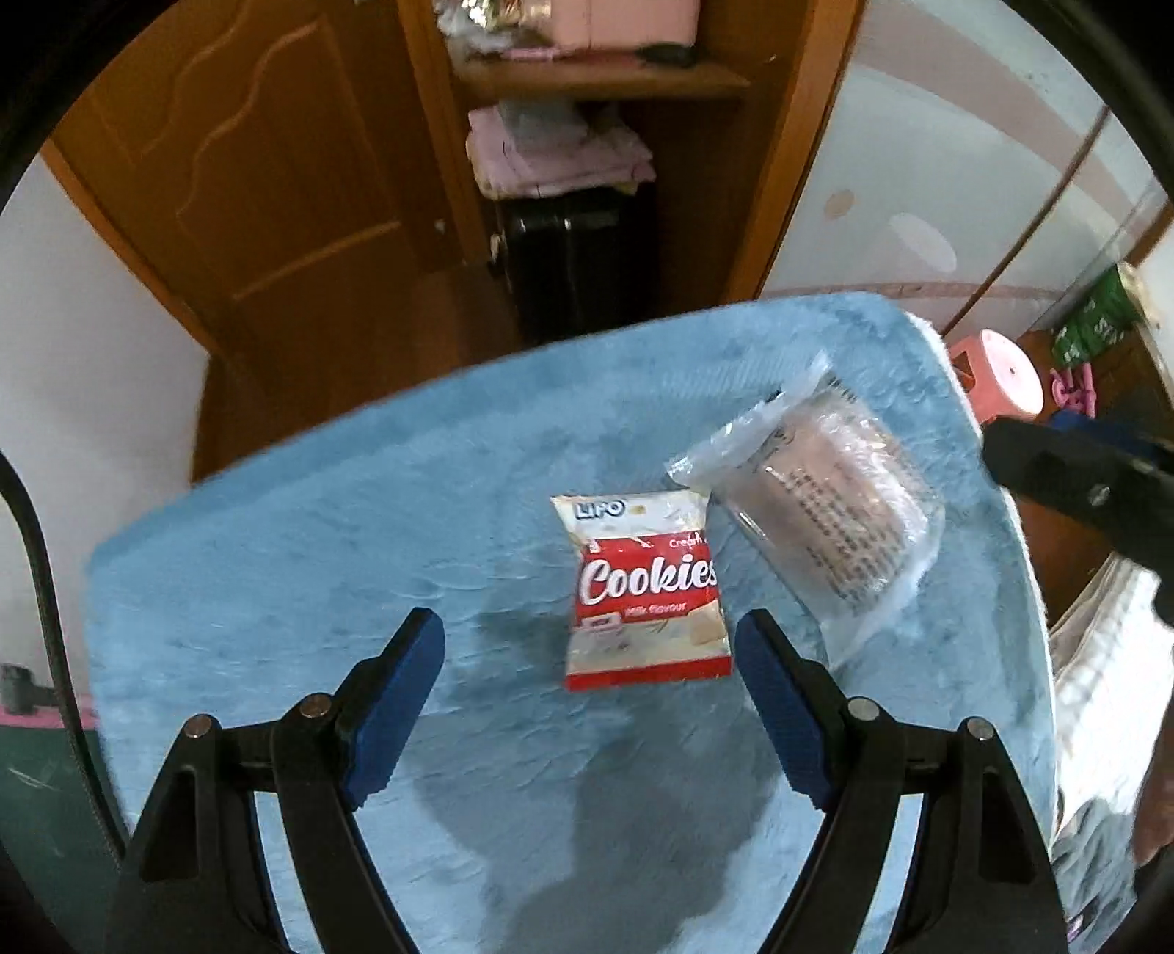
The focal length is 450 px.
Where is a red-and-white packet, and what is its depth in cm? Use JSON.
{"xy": [650, 621], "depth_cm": 17.5}
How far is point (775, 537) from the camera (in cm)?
17.8
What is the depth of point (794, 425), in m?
0.175
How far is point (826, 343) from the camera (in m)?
0.227
